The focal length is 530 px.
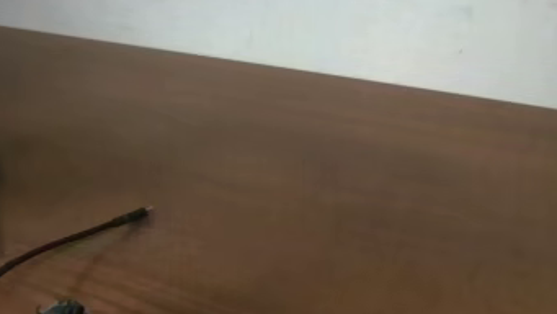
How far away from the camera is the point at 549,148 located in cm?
48.9

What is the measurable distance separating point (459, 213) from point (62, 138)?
38.0cm

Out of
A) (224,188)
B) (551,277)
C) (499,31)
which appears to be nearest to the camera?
(551,277)

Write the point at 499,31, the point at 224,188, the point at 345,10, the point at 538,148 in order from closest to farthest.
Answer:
the point at 224,188 < the point at 538,148 < the point at 499,31 < the point at 345,10

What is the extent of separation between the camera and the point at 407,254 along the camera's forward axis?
14.55 inches

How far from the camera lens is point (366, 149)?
0.500 metres

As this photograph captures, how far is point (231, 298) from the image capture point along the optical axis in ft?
1.127

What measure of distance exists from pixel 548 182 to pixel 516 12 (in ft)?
0.660

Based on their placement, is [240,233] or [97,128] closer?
[240,233]

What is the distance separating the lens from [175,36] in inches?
28.84

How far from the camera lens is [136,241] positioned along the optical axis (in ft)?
1.305

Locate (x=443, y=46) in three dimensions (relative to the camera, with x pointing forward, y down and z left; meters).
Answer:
(0.582, -0.126, -0.188)

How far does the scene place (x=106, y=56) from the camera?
73.6cm

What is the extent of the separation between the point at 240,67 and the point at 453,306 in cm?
44.9

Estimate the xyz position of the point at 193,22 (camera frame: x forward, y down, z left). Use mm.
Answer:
(710, -177, 109)

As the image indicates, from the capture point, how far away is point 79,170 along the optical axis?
486 millimetres

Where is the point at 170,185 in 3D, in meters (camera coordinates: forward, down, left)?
(0.461, 0.024, 0.088)

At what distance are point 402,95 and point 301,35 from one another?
0.487ft

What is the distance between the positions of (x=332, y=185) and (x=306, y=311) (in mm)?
142

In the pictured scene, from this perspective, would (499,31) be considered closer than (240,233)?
No

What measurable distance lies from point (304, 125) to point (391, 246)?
0.204 metres

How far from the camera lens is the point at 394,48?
60.9 centimetres

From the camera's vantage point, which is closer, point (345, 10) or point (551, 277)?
point (551, 277)
